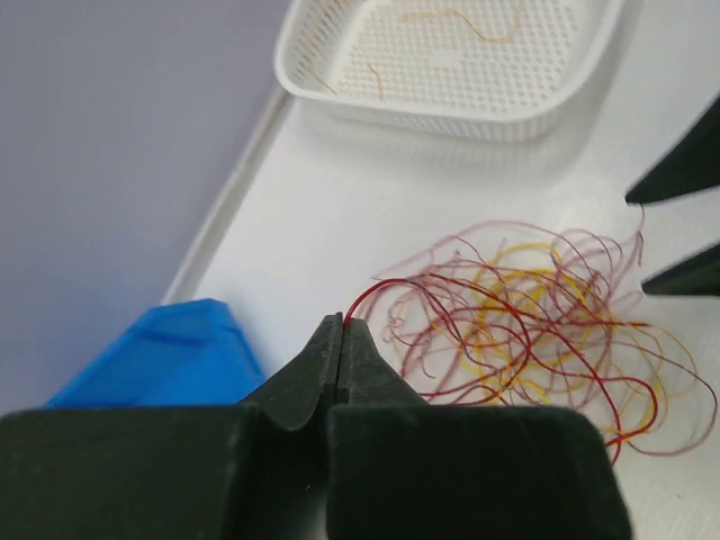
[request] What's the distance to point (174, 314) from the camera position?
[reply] The z-distance from the camera to point (174, 314) is 496 mm.
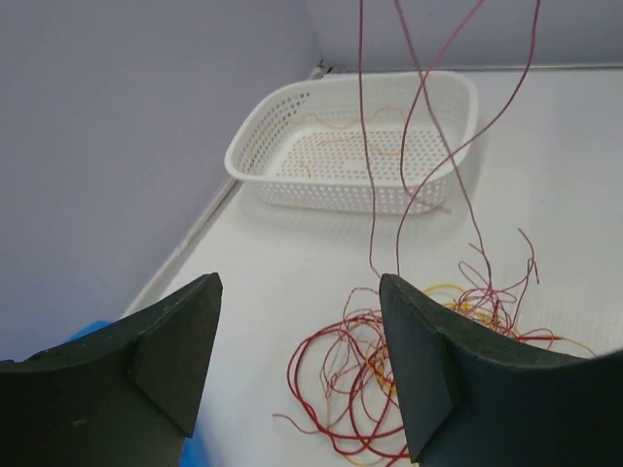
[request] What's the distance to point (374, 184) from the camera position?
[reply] The z-distance from the camera to point (374, 184) is 460 mm.
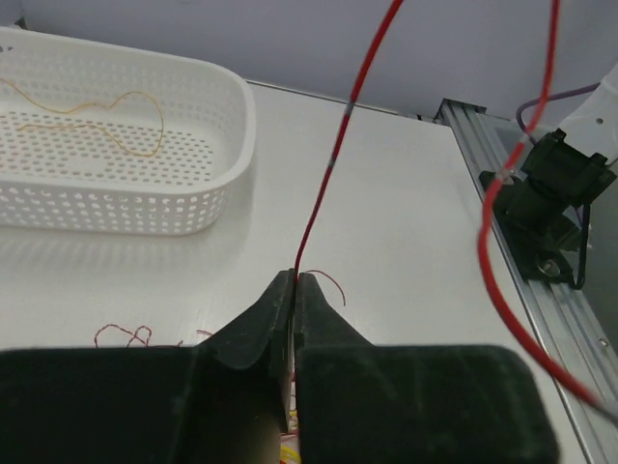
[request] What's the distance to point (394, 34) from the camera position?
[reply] The z-distance from the camera to point (394, 34) is 627 mm.
